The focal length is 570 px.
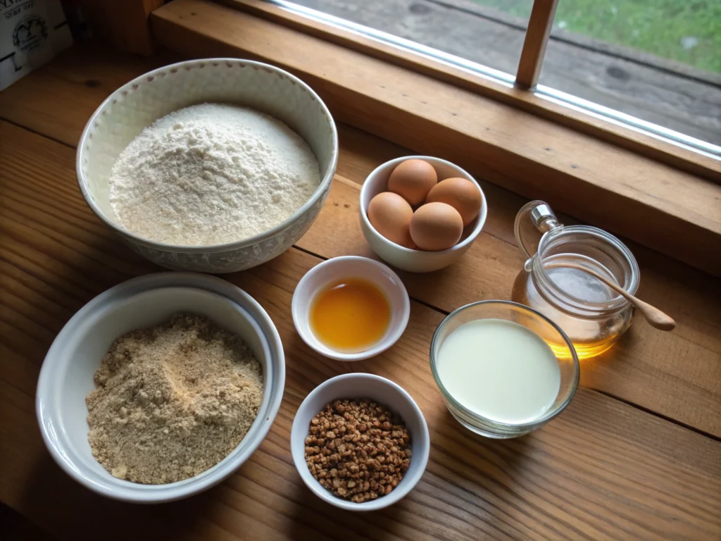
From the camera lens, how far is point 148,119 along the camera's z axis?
2.75 feet

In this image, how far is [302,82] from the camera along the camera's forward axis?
0.81 meters

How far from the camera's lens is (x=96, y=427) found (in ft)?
2.10

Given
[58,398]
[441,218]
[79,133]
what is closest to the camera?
[58,398]

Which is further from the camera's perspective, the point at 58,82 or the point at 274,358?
the point at 58,82

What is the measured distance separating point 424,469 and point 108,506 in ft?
1.18

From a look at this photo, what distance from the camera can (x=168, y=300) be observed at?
711 millimetres

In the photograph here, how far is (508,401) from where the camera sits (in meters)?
0.66

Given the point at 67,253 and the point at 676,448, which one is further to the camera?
the point at 67,253

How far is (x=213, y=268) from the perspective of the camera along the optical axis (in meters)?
0.71

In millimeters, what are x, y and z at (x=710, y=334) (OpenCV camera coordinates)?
(467, 86, 764)

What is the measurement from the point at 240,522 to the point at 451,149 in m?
0.60

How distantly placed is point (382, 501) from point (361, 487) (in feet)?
0.09

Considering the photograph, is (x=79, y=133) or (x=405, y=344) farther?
(x=79, y=133)

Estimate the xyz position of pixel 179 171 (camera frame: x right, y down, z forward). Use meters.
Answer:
(-0.23, -0.13, 0.74)

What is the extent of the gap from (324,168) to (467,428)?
1.27 ft

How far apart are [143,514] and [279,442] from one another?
0.55ft

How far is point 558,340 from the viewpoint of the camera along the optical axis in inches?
27.1

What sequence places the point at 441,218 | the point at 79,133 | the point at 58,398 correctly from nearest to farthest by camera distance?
1. the point at 58,398
2. the point at 441,218
3. the point at 79,133

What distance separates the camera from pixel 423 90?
92 centimetres

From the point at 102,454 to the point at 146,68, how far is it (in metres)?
0.73

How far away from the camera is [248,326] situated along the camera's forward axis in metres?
0.69

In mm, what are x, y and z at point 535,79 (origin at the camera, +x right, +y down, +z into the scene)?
(272, -297, 889)
